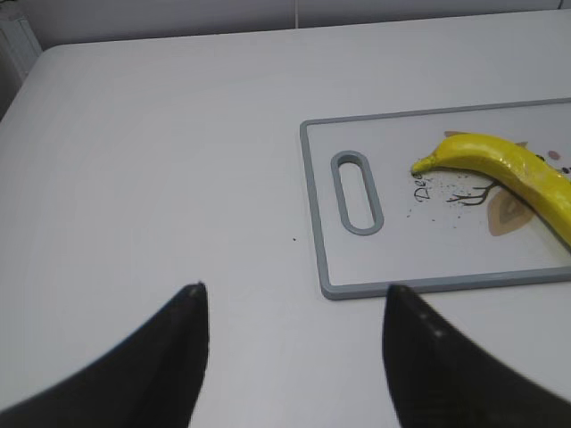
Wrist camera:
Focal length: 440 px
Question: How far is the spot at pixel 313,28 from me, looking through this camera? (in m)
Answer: Somewhere near 0.655 m.

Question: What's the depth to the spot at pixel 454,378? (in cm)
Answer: Its depth is about 7.6 cm.

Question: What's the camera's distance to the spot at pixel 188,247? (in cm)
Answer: 41.2 cm, roughly.

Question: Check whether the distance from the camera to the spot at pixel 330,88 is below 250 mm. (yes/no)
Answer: No

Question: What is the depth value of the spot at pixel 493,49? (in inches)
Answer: Estimated at 23.0 in.

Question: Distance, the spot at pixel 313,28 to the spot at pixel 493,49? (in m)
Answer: They're about 0.251 m apart.

